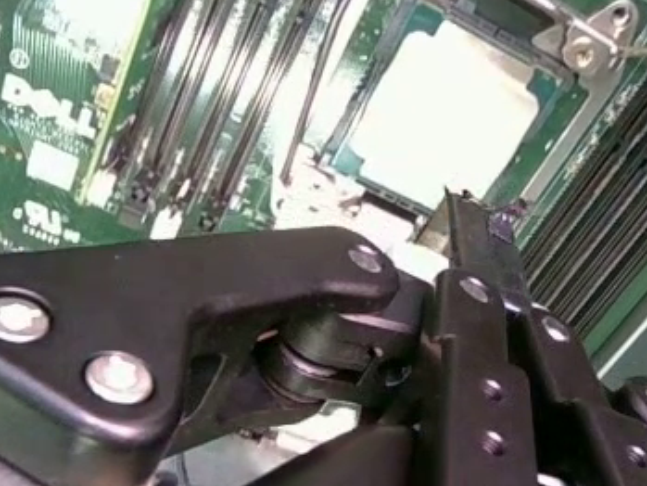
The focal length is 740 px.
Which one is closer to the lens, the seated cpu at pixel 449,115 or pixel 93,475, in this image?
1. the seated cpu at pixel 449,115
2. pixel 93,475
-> 2
